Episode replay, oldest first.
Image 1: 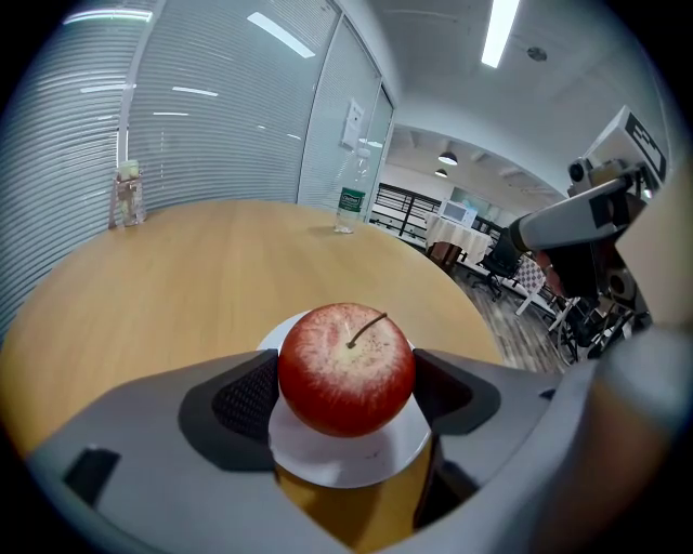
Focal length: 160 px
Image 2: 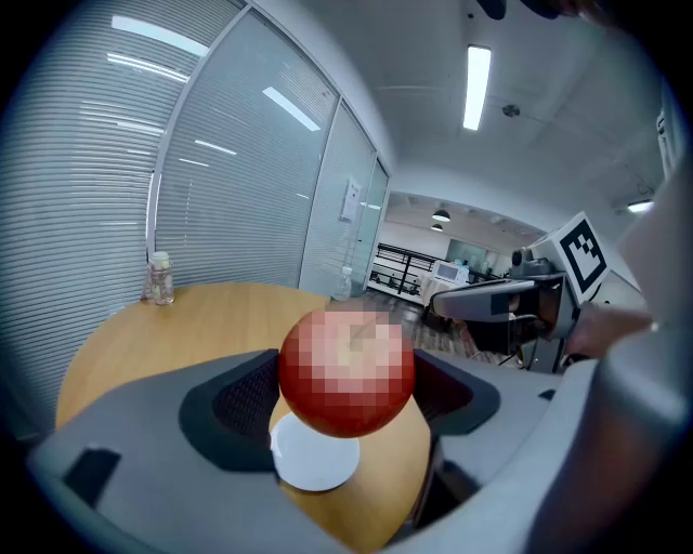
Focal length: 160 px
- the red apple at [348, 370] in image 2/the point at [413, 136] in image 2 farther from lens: the point at [413, 136] in image 2
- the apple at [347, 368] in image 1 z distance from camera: 7 cm
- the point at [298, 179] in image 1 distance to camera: 110 cm
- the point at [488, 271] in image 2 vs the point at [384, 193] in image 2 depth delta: 106 cm
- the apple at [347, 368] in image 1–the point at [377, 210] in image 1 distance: 380 cm
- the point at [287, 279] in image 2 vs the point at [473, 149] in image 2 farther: the point at [473, 149] in image 2
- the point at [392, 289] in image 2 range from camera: 353 cm
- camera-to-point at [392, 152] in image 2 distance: 250 cm
